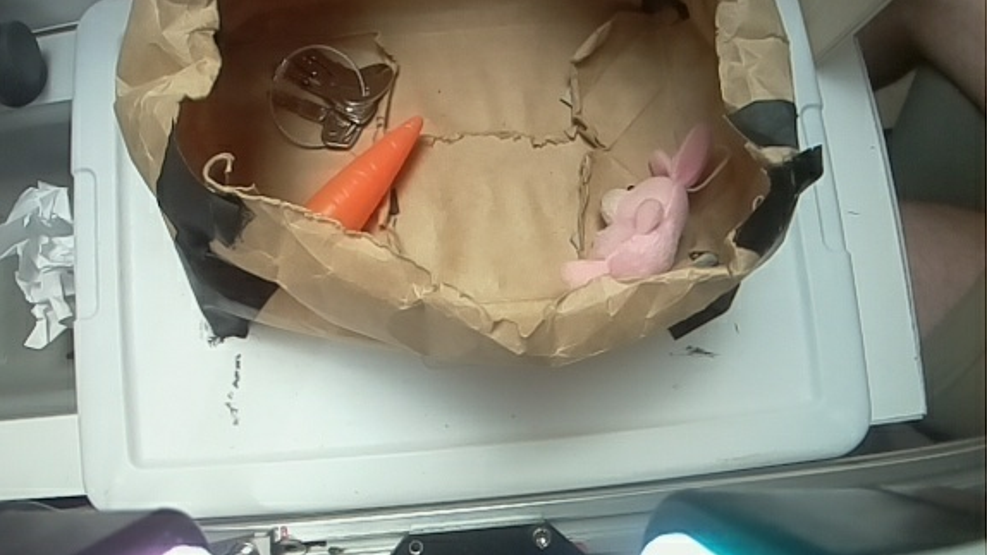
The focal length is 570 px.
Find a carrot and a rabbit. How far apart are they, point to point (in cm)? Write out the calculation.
Carrot: pixel (360, 186), depth ≈ 27.5 cm
Rabbit: pixel (635, 246), depth ≈ 25.4 cm
Offset across the image ≈ 13.0 cm
Depth offset = 27.5 - 25.4 = 2.1 cm
Straight-line distance = sqrt(offset across the image^2 + depth offset^2) = sqrt(13.0^2 + 2.1^2) = 13.2 cm
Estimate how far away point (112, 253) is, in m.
0.302
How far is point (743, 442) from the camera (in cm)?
28.6
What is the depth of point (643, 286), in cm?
17.8
